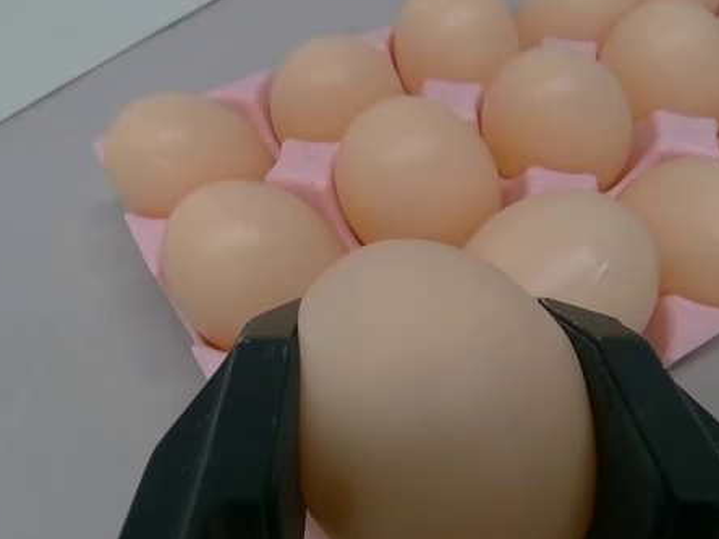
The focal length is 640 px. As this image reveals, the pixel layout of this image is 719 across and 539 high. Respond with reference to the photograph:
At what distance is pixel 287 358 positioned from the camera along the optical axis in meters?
0.08

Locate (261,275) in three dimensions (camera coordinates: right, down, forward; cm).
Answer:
(-2.0, 0.1, 13.1)

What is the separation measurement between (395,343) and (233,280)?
6.1 cm

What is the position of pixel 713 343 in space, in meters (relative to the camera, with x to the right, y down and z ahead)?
(0.093, 0.020, 0.167)

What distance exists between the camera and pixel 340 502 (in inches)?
2.96

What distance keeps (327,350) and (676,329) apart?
88 millimetres

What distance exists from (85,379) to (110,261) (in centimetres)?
3.8

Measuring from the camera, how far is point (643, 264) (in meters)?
0.12

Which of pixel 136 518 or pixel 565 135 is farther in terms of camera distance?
pixel 565 135

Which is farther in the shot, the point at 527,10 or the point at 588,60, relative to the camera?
the point at 527,10

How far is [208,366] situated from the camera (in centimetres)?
12.7

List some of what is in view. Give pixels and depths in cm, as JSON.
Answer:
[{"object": "egg carton", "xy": [687, 324], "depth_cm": 13.3}]

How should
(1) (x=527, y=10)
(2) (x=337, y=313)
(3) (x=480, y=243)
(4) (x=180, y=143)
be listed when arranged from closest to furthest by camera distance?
(2) (x=337, y=313), (3) (x=480, y=243), (4) (x=180, y=143), (1) (x=527, y=10)

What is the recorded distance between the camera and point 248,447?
65mm

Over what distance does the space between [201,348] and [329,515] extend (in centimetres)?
6.2

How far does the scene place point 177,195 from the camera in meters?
0.15

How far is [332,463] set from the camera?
0.07 metres

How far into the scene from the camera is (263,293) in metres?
0.13
